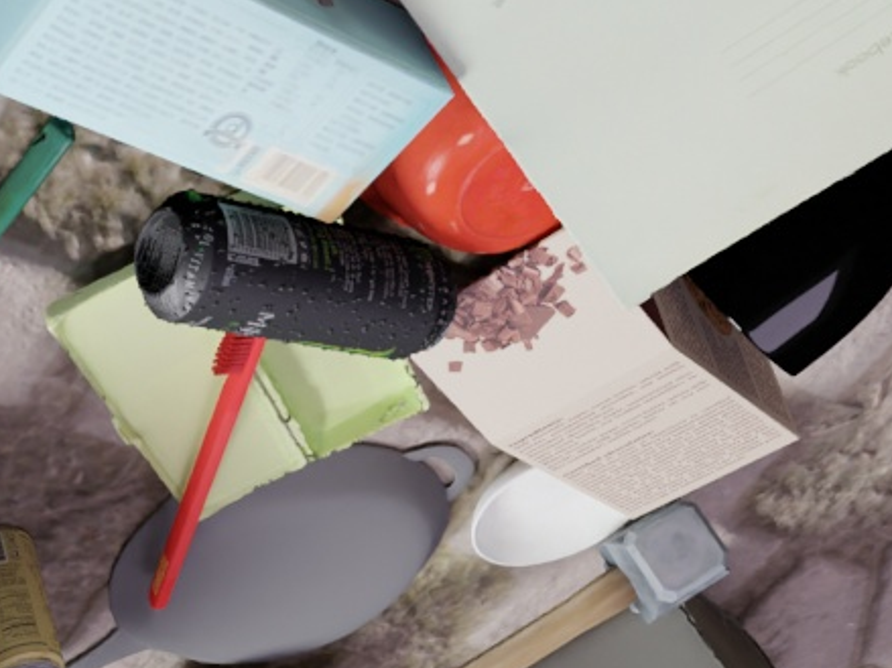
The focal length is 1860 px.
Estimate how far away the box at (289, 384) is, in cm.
85.2
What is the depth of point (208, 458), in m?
0.88
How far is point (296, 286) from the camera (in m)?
0.73
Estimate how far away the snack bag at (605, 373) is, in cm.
86.9
